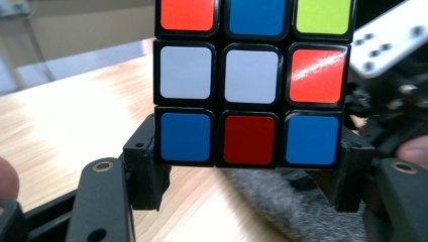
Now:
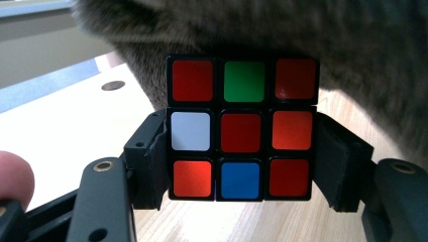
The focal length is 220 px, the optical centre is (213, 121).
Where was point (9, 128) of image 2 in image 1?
[82, 89]
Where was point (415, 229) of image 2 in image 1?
on the gripper
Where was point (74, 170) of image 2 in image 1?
hidden
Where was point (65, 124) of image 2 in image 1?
[130, 92]
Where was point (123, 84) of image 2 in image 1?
hidden
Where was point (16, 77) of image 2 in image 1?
[75, 49]
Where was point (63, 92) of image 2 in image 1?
[127, 63]
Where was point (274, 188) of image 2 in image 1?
moved
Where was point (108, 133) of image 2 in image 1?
hidden
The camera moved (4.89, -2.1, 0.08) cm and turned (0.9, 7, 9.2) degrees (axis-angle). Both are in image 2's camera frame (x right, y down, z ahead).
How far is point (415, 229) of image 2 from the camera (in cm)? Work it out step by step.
In image 1: it moves with the camera, so can't triangulate
Depth by eye ~ 4.6 cm
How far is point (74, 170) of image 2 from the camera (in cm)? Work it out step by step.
In image 1: hidden, so can't triangulate
Depth by eye ~ 26.5 cm
